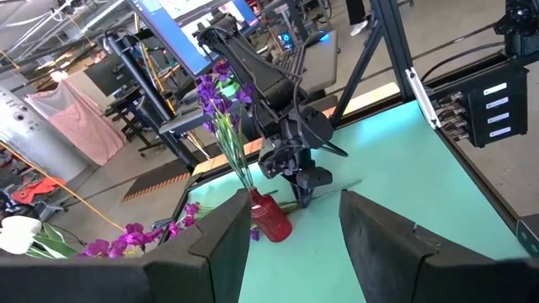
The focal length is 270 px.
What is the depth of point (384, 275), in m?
0.07
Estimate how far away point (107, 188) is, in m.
4.17
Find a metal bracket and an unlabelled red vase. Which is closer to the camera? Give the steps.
Metal bracket: pixel (429, 113), depth ~ 60.0 cm
Unlabelled red vase: pixel (270, 218), depth ~ 53.3 cm
Depths: 53.3 < 60.0
Answer: unlabelled red vase
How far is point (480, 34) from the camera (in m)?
2.31
